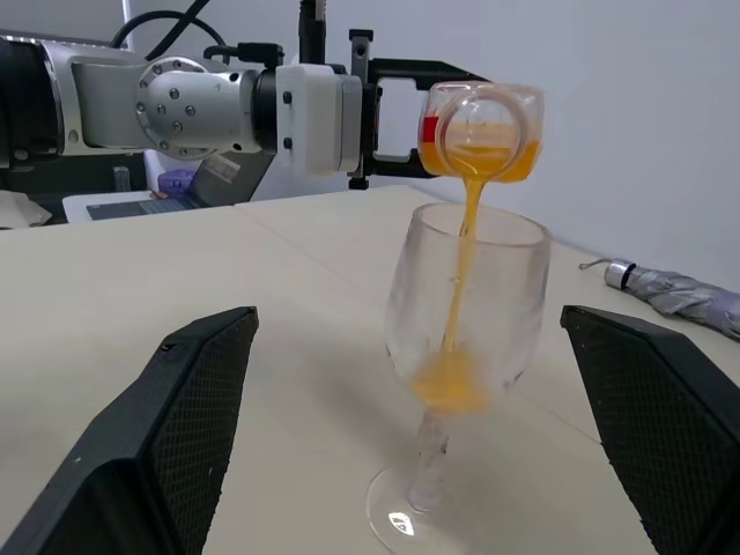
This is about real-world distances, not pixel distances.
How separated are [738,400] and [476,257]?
5.30 inches

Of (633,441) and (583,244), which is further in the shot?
(583,244)

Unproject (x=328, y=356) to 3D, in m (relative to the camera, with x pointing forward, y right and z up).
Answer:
(0.383, -0.028, -0.064)

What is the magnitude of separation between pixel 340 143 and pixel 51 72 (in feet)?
0.52

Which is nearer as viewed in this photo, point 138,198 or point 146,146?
point 146,146

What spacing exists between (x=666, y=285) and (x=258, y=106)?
0.50 metres

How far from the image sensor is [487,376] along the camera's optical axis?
0.21 meters

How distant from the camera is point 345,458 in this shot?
28.6cm

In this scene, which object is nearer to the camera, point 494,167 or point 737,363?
point 494,167

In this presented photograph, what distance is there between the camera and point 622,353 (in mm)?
81

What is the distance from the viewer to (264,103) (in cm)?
24.3

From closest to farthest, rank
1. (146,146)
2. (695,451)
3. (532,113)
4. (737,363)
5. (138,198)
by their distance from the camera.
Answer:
(695,451), (532,113), (146,146), (737,363), (138,198)

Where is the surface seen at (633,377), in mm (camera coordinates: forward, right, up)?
(78, 46, -17)

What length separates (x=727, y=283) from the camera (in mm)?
555

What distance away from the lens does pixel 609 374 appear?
0.278 ft

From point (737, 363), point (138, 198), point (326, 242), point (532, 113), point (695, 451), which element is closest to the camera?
point (695, 451)

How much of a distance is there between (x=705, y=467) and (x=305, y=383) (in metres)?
0.30

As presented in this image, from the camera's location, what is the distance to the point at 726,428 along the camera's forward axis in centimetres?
5.9

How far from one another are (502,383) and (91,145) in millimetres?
253

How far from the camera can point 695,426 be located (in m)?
0.06

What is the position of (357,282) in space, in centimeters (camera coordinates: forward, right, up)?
(51.7, -0.5, -0.3)

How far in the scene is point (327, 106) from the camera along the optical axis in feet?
0.64

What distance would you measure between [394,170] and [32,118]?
19.1 cm
